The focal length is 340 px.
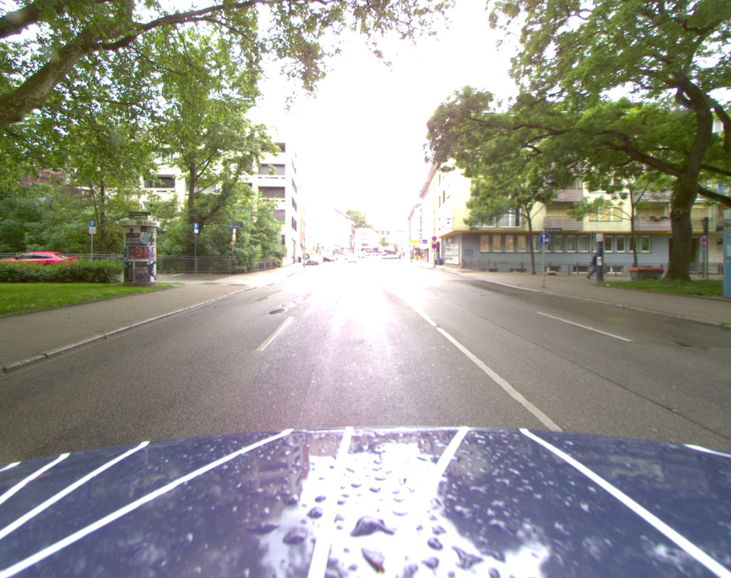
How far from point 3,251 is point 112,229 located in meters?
6.84

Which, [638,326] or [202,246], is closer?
[638,326]

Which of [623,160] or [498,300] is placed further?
[623,160]

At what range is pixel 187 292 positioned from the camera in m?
14.0

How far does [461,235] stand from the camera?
35606 mm

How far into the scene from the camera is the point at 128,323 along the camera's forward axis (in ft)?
26.5

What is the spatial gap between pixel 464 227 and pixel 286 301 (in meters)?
25.7

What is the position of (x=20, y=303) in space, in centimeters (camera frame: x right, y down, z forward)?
(-929, 38, 879)

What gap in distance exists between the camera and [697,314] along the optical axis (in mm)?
9753

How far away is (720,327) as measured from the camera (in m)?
8.10

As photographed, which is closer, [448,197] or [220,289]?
[220,289]

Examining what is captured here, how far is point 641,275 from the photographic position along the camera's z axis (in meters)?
17.6

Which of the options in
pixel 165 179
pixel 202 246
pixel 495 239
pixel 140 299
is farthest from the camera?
pixel 165 179

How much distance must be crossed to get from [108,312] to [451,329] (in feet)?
29.9

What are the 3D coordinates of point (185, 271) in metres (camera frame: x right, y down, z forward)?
(-13.32, -1.31, 24.44)

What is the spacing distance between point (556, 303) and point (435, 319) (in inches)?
239

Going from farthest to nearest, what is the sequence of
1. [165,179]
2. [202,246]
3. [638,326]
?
1. [165,179]
2. [202,246]
3. [638,326]

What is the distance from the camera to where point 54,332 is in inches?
275

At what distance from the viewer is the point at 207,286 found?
16.7m

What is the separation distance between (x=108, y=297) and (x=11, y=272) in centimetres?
929

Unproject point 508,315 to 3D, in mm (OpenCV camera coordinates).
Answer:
(3869, 666, 9611)

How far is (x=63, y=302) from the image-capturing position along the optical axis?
9.44m

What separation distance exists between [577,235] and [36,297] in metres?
41.1
